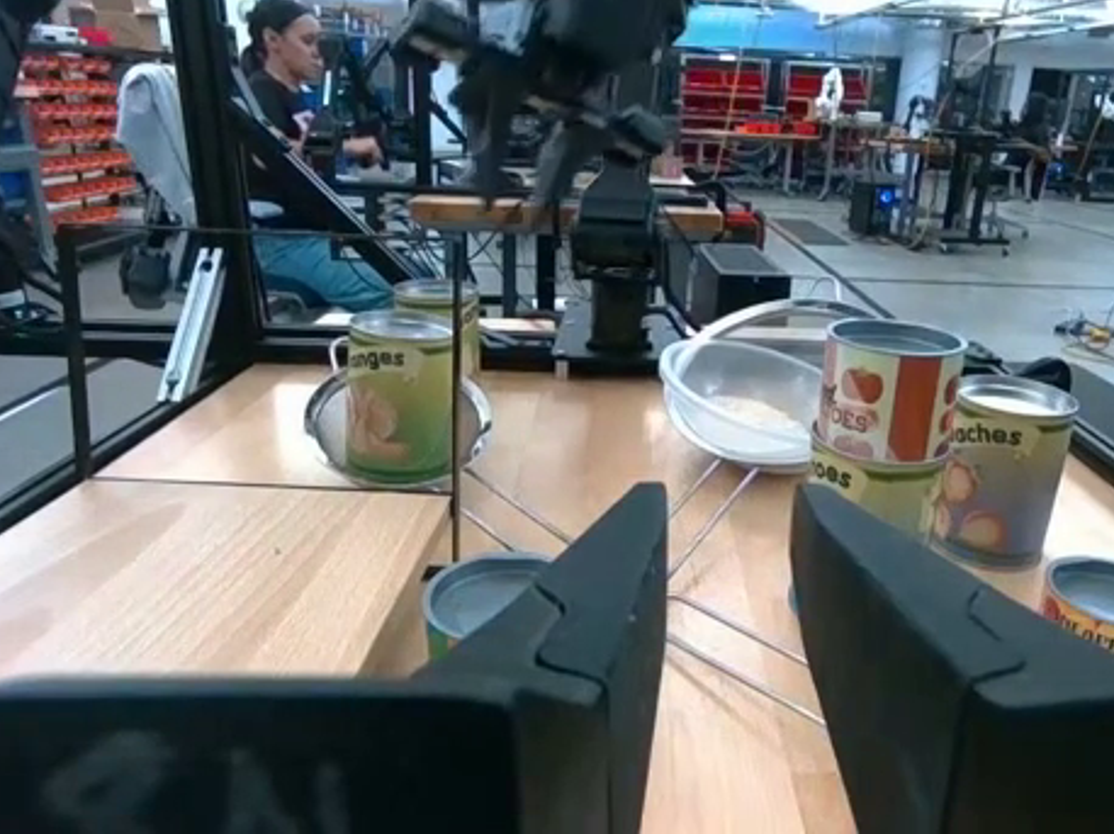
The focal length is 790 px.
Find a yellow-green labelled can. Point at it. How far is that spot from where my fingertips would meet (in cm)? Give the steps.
Where the fingertips would meet: pixel (737, 531), depth ≈ 10.9 cm
Yellow-green labelled can: pixel (400, 344), depth ≈ 45.4 cm
Forward = object depth - fingertip depth = 45.4 - 10.9 = 34.5 cm
Right of the fingertips ≈ -16.0 cm
Down from the fingertips ≈ -4.9 cm
Distance = √(forward² + right² + down²) = √(34.5² + (-16.0)² + (-4.9)²) = 38.3 cm
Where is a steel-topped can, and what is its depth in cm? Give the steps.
Pixel: (891, 358)
Edge pixels: (823, 383), (954, 399)
Apparent size = √((954 - 823)² + (399 - 383)²) = 132 px
True size ≈ 5.8 cm
Distance = focal length · true size / apparent size = 790 · 5.8 / 132 = 34.7 cm
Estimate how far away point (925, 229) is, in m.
5.290
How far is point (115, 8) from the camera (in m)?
4.373
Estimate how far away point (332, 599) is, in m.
0.332
